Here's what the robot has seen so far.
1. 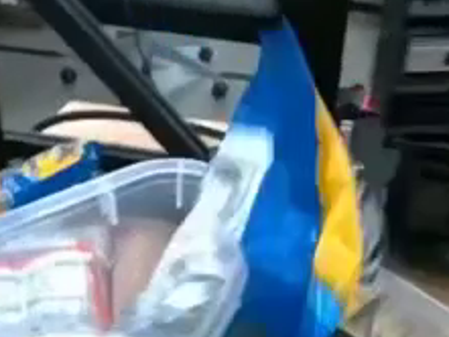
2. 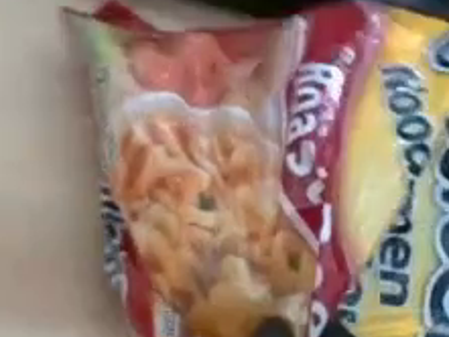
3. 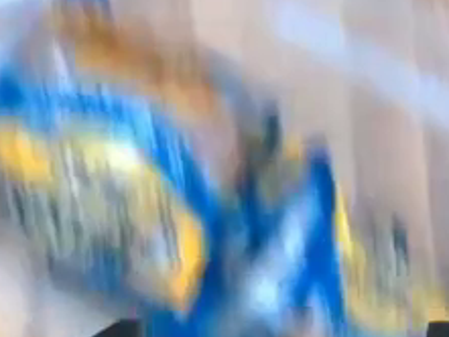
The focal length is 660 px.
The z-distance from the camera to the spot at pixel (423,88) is 382 millimetres.
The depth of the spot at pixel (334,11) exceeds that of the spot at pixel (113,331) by 310 millimetres.
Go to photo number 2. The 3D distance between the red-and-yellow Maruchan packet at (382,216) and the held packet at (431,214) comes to 10 millimetres.
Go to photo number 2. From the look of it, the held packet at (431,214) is 111 millimetres from the camera.
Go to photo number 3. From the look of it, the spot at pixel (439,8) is 406 millimetres from the camera.
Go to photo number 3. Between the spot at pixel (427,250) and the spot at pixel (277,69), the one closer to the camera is the spot at pixel (427,250).
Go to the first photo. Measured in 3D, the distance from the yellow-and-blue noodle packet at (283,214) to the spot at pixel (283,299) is 14 millimetres.
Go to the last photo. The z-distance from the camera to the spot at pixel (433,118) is 373 millimetres.
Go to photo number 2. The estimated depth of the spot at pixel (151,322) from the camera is 105 millimetres.
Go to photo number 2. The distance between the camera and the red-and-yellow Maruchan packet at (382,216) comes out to 108 millimetres.
